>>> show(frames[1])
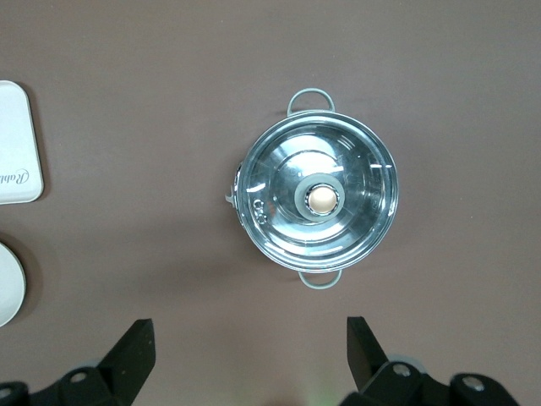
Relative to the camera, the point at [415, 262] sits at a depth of 0.637 m.
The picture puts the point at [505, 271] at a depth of 0.639 m.
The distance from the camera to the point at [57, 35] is 0.579 m.
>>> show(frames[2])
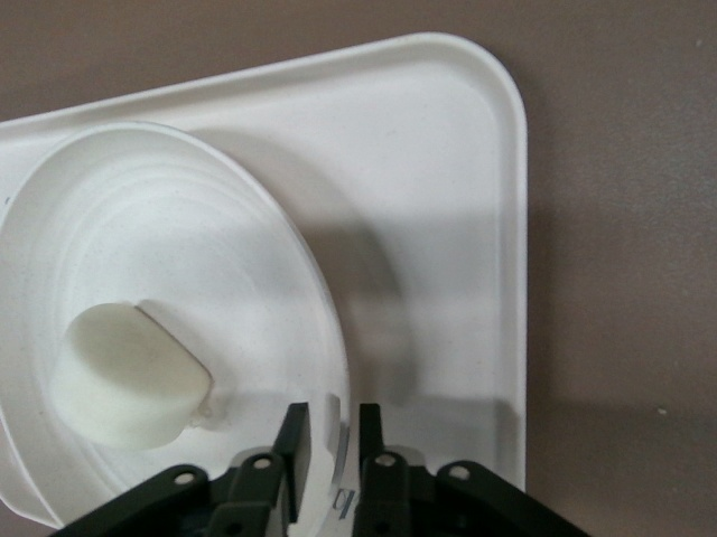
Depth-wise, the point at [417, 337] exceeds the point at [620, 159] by 0.027 m.
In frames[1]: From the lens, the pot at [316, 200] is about 0.439 m away.
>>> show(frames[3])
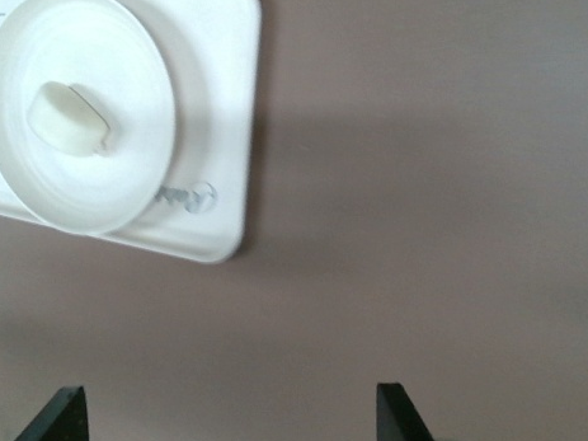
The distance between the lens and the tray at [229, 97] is 0.373 m.
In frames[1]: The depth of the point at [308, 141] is 0.543 m.
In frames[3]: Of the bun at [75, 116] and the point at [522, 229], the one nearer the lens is the point at [522, 229].
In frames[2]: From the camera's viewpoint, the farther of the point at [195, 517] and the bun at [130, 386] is the bun at [130, 386].
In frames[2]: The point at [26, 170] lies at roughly 0.229 m from the camera.
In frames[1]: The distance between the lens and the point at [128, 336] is 0.132 m.
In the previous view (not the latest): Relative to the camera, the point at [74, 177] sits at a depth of 0.183 m.
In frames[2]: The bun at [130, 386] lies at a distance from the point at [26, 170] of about 0.146 m.
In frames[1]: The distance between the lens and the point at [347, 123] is 0.478 m.
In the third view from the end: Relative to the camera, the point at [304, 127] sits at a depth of 0.502 m.
